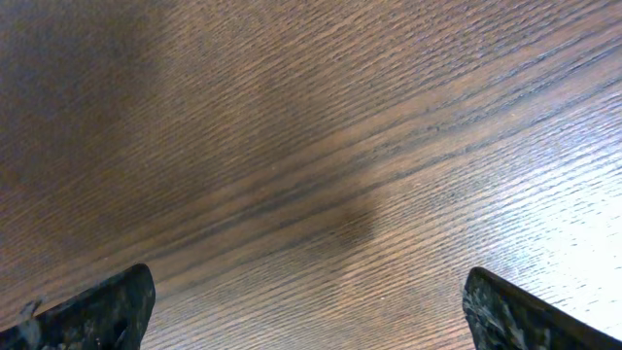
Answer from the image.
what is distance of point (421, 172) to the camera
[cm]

13.0 centimeters.

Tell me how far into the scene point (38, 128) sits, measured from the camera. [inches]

Its depth is about 6.2 inches.

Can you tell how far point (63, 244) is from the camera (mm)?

About 163 millimeters from the camera.

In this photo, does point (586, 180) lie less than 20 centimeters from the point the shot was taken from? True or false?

true

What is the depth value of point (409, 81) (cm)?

Roughly 12.6 centimeters.

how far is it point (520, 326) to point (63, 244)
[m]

Around 0.199 meters.

